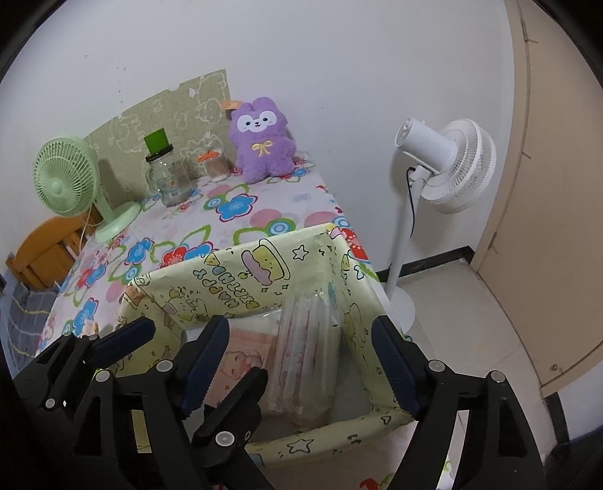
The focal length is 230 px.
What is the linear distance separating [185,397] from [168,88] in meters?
0.662

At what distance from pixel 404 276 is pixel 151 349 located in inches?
47.17

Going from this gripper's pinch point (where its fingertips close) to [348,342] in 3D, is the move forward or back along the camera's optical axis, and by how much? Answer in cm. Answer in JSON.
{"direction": "forward", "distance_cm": 5.1}

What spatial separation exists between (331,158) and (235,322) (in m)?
0.576

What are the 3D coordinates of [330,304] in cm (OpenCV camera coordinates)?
(2.7, 4.0, 19.8)

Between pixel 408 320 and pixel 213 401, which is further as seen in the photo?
pixel 408 320

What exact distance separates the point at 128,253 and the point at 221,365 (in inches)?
14.88

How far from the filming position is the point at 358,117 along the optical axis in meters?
0.554

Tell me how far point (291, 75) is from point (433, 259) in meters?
1.081

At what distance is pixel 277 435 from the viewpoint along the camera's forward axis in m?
0.149

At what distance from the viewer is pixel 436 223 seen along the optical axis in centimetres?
90.7

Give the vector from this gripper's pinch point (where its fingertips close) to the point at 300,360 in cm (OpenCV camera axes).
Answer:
(0.0, 3.9, 3.3)

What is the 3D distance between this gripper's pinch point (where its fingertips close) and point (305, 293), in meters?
0.091

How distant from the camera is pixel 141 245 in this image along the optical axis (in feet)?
1.306

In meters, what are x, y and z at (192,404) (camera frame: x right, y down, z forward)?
(-0.037, 0.051, 0.063)

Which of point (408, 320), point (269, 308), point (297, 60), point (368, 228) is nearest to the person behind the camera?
point (269, 308)

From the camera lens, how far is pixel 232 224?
38.5 centimetres

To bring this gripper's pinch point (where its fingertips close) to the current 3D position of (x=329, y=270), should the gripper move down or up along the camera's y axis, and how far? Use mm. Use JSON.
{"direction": "up", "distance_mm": 26}

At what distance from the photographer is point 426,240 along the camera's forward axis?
0.980 metres

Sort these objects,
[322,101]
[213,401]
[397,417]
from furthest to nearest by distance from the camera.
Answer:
[322,101]
[213,401]
[397,417]

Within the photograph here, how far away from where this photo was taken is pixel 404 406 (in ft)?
0.212

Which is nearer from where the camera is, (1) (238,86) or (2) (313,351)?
(2) (313,351)

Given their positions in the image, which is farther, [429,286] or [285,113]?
[429,286]

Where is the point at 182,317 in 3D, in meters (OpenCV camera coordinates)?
(-0.119, 0.060, 0.210)

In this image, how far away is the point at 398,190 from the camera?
2.444 ft

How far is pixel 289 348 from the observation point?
0.169 metres

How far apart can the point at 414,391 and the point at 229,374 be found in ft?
0.479
